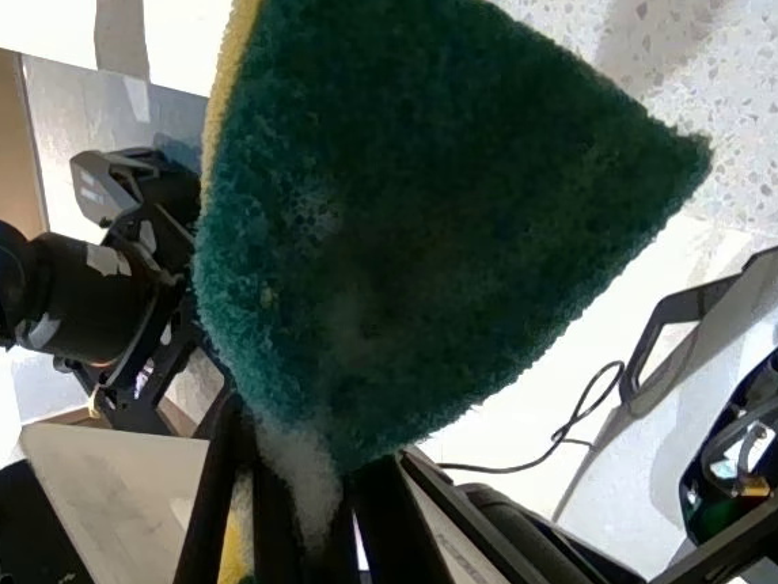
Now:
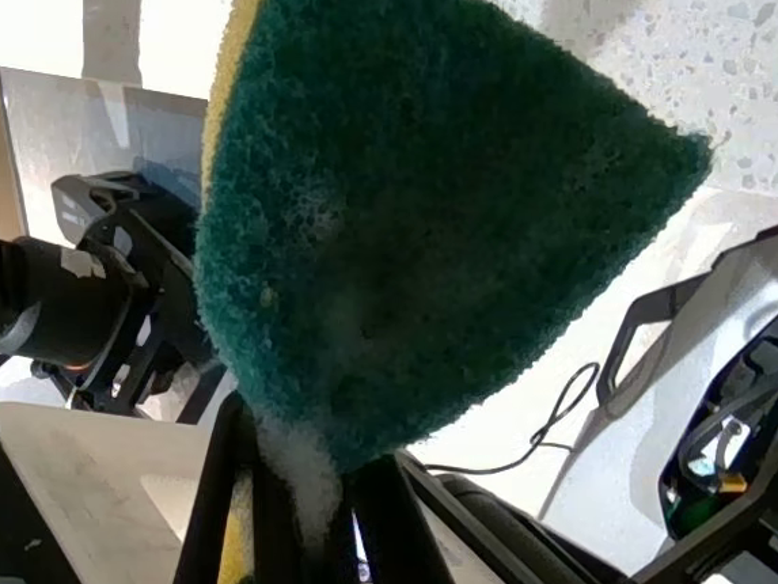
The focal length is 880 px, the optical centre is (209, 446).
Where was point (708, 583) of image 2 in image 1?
out of view
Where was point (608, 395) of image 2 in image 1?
[632, 394]
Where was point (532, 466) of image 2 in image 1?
[552, 464]
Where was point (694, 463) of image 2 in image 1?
[716, 466]
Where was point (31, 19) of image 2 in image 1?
[60, 10]
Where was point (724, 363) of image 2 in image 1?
[752, 366]
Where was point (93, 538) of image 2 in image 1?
[126, 571]
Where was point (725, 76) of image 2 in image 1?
out of view
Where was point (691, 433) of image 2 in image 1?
[715, 436]
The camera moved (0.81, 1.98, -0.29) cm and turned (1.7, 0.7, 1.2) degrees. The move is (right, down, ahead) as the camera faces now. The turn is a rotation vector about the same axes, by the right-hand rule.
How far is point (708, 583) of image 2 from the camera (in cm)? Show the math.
Match in image 1: out of view, so can't triangulate
Depth by eye ≈ 85.3 cm
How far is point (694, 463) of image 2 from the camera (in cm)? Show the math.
Match in image 1: (716, 466)
Lens distortion: small
Without the rotation = (716, 466) rotated by (-1.7, -0.7, -1.2) degrees = (703, 481)
Shift in y = 481 − 463 = 18 px
Pixels from centre = 481 − 446 = 35 px
Depth = (focal length × move down − pixels from centre × move ahead) / shift = (880 × 1.98 − 35 × (-0.29)) / 18 = (1742.4 − (-10.15)) / 18 = 1752.55 / 18 = 97.4 cm
